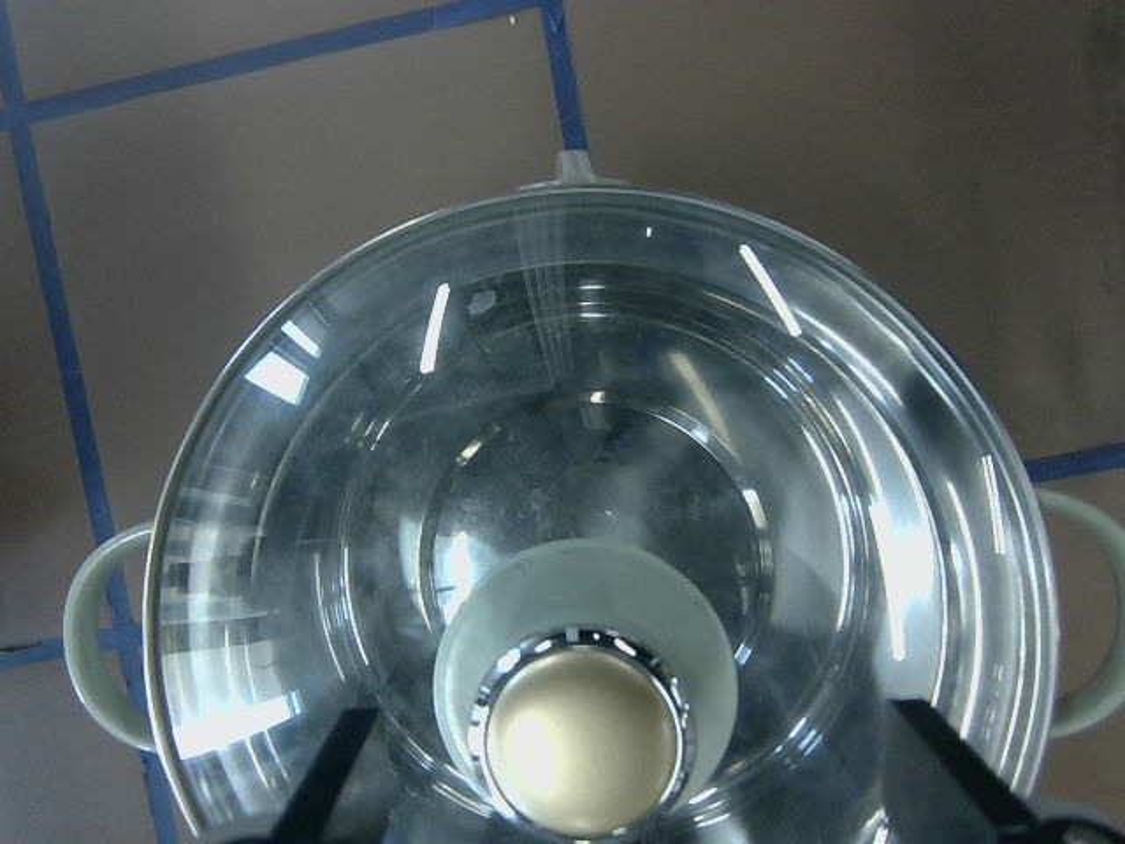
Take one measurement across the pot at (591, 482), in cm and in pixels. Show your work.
Actual size ≈ 24.6 cm
Edge pixels: (163, 495), (1073, 499)
Size in the image = √((1073 - 163)² + (499 - 495)²) = 910 px
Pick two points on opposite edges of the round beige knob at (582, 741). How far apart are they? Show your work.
Actual size ≈ 3.7 cm
Edge pixels: (505, 800), (657, 686)
Size in the image = √((657 - 505)² + (800 - 686)²) = 190 px
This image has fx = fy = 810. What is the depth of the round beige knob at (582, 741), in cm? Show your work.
Depth = focal length × actual size / size in the image = 810 × 3.7 / 190 = 15.8 cm
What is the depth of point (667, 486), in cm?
29.6
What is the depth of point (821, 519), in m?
0.27
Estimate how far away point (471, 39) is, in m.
0.34
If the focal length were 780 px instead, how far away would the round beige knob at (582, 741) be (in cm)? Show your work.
Depth = focal length × actual size / size in the image = 780 × 3.7 / 190 = 15.2 cm
